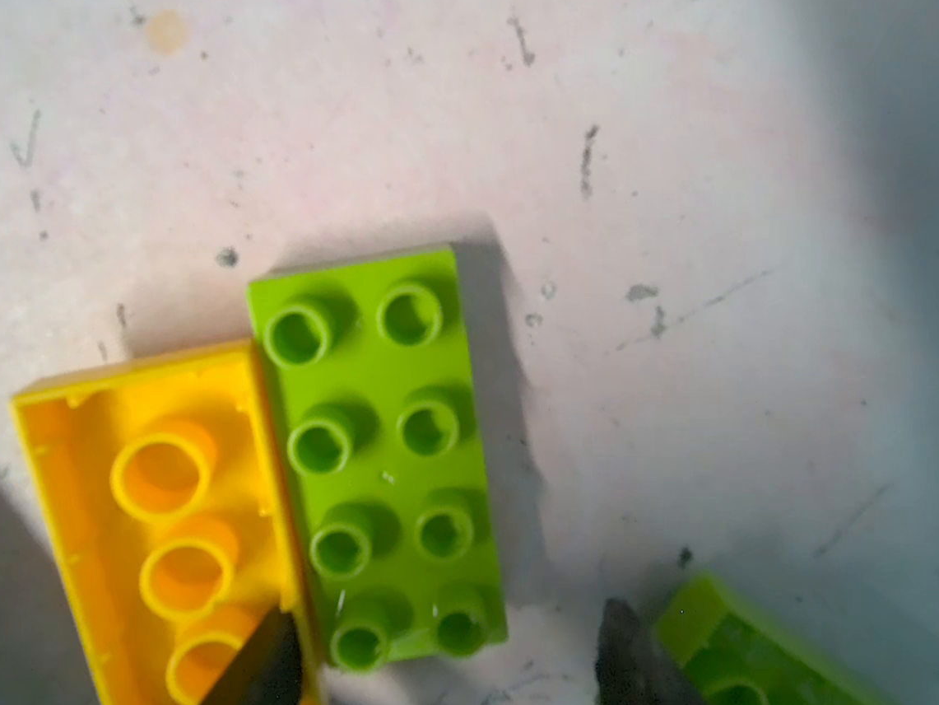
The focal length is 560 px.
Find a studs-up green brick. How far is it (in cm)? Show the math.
Location: (381, 457)
Opposite edges: (350, 265), (413, 658)
Size in the image = √((413 - 350)² + (658 - 265)²) = 398 px
Actual size ≈ 6.0 cm
Distance = focal length · actual size / size in the image = 560 · 6.0 / 398 = 8.4 cm
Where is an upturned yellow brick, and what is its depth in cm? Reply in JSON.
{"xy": [166, 526], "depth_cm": 8.4}
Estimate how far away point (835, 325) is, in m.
0.095
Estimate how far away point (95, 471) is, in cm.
8.2
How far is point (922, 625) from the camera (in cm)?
10.7
